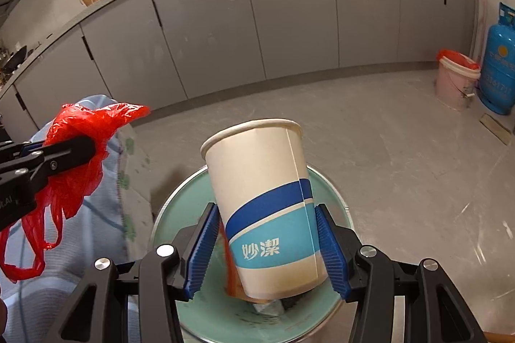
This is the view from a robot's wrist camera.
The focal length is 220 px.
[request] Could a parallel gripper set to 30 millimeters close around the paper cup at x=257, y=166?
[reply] nope
